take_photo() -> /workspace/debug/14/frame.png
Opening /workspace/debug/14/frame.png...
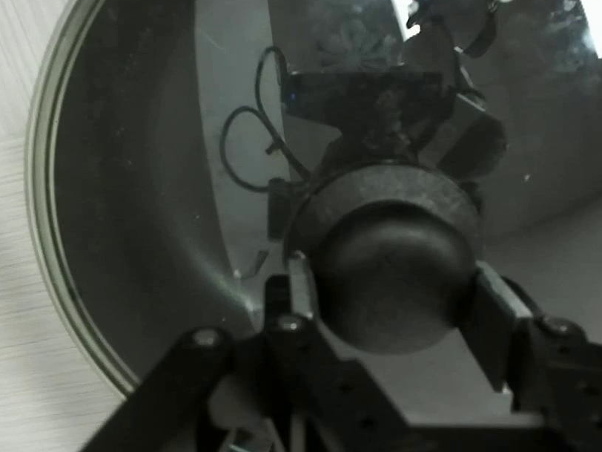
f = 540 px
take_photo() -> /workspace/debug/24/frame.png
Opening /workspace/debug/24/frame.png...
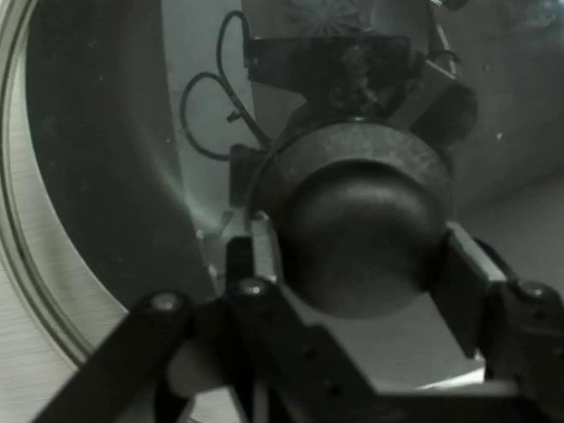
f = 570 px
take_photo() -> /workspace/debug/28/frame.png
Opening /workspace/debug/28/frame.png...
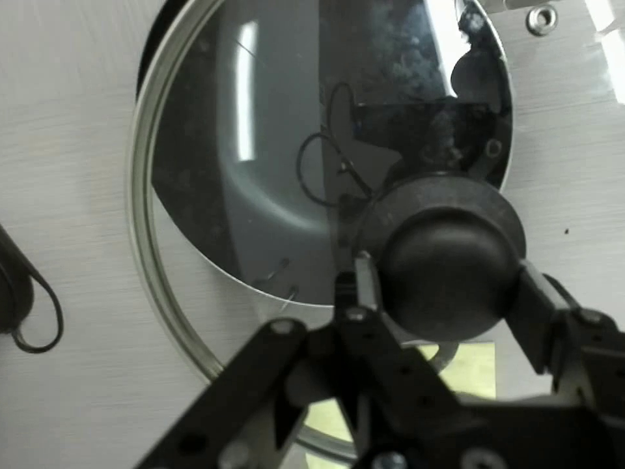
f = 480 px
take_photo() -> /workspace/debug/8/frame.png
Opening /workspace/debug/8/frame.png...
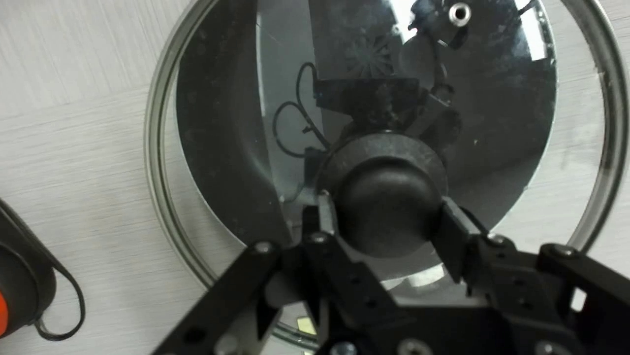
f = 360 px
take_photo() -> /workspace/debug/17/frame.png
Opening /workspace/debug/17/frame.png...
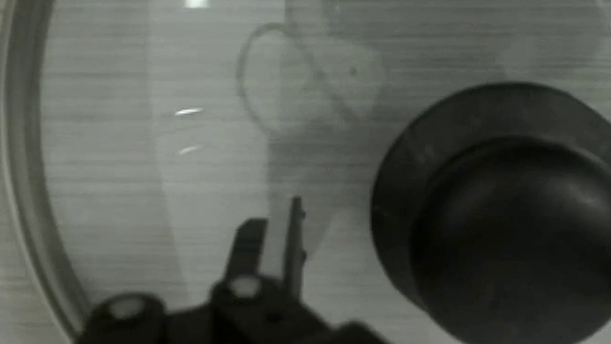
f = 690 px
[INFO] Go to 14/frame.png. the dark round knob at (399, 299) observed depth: 15.3 cm
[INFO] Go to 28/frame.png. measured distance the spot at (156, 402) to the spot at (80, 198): 24.3 cm
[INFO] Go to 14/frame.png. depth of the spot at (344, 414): 9.0 cm
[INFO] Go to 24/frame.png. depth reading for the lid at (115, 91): 22.0 cm
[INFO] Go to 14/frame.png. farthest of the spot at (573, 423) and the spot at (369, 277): the spot at (369, 277)
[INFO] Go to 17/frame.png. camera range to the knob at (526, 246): 14.3 cm
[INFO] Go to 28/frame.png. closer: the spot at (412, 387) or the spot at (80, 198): the spot at (412, 387)
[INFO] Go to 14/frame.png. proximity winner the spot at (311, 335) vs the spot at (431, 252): the spot at (311, 335)
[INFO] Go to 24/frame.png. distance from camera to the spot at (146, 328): 10.9 cm
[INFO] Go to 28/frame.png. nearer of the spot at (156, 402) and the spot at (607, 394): the spot at (607, 394)
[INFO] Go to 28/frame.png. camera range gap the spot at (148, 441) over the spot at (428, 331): 42.6 cm
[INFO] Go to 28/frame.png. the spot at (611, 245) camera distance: 40.3 cm
